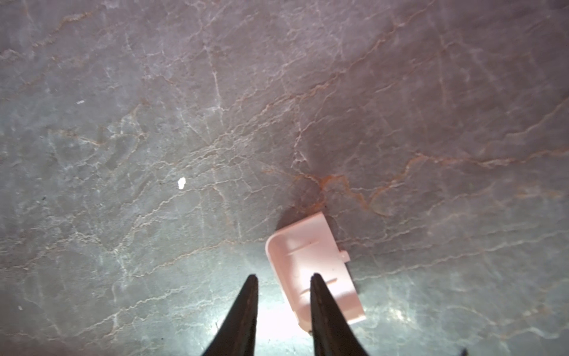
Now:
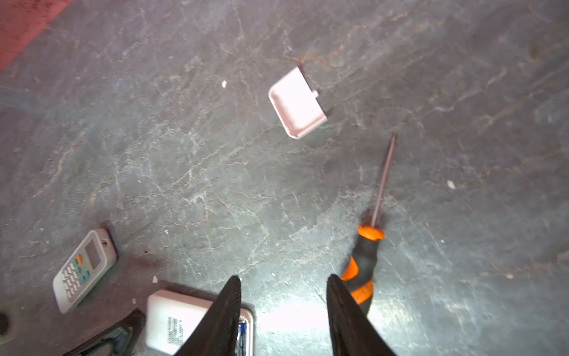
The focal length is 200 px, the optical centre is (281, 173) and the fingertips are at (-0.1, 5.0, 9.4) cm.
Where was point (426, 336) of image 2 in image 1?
out of view
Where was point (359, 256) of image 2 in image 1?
out of view
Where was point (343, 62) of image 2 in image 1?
[394, 211]
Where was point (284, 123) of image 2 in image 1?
[286, 295]
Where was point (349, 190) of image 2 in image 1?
out of view
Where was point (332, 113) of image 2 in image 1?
[368, 288]
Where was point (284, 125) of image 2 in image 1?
[284, 297]
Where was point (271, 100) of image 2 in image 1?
[266, 251]
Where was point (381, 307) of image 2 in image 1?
out of view
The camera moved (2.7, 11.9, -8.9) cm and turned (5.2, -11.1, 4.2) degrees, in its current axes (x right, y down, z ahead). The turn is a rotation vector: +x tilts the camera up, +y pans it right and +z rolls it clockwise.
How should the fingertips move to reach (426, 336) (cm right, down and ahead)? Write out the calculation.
Match in image 1: out of view, so can't triangulate
Depth by eye ~ 15.1 cm
Right of the camera ~ 11.0 cm
Down from the camera ~ 11.6 cm
Offset = (right, down, depth) - fingertips = (11.0, 11.6, 15.1) - (-0.1, 5.0, 9.4) = (11.1, 6.6, 5.7) cm
Between the fingers? no
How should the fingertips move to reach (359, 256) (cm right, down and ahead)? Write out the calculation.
Match in image 1: out of view, so can't triangulate
Depth by eye ~ 15.7 cm
Right of the camera ~ 6.2 cm
Down from the camera ~ 6.1 cm
Offset = (right, down, depth) - fingertips = (6.2, 6.1, 15.7) - (-0.1, 5.0, 9.4) = (6.3, 1.1, 6.3) cm
Between the fingers? no
